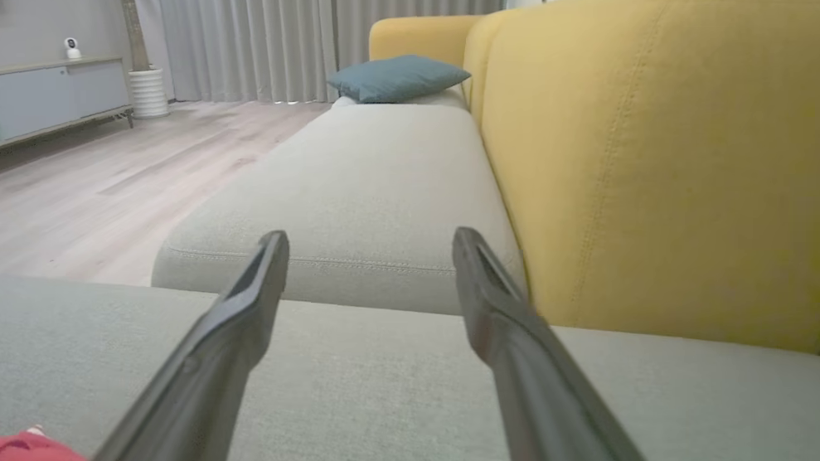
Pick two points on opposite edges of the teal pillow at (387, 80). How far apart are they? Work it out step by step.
Physical span ≈ 51.1 cm
Opposite edges: (337, 89), (460, 68)
Span in the image = √((460 - 337)² + (89 - 68)²) = 125 px
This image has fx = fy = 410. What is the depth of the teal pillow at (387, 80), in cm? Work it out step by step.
Distance = focal length × physical span / span in the image = 410 × 51.1 / 125 = 167.6 cm
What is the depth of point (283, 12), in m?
3.503
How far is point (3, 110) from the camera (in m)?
2.028
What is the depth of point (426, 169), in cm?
81.0
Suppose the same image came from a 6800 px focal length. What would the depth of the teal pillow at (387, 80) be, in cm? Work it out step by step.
Distance = focal length × physical span / span in the image = 6800 × 51.1 / 125 = 2779.8 cm
